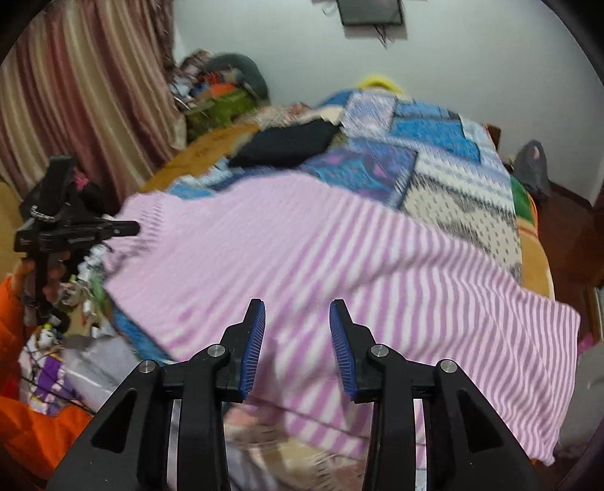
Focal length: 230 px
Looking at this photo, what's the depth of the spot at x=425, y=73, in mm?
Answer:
about 992 mm
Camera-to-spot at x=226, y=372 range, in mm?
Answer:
about 68 mm
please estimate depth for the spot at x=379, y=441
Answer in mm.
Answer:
about 41 mm
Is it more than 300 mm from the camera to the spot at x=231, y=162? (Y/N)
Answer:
Y
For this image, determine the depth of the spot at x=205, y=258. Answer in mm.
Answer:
about 227 mm
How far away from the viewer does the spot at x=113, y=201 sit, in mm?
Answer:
about 1249 mm
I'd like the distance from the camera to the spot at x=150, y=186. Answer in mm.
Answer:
about 768 mm
